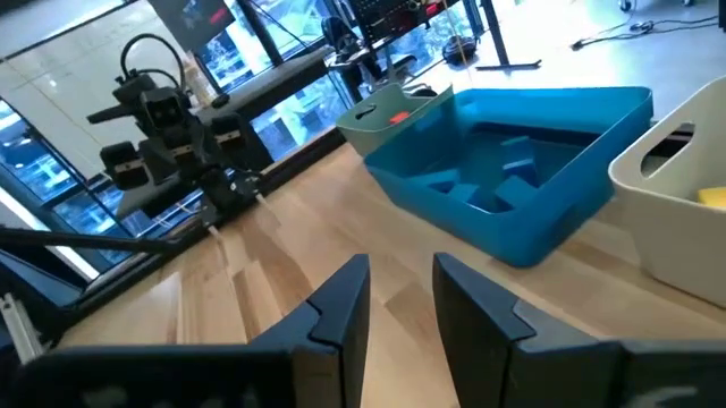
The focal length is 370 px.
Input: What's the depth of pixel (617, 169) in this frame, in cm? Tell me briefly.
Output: Maybe 23.2 centimeters.
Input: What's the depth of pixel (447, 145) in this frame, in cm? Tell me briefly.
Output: Maybe 52.6 centimeters.
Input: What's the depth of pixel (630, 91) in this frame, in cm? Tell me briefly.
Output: Maybe 32.1 centimeters.
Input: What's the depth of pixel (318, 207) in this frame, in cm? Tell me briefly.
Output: Maybe 59.3 centimeters.
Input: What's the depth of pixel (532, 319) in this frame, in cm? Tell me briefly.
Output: Maybe 6.5 centimeters.
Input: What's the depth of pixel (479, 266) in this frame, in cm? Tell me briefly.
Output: Maybe 33.3 centimeters.
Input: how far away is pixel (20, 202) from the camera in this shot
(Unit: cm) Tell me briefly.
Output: Pixel (20, 202) sits about 226.2 centimeters away.
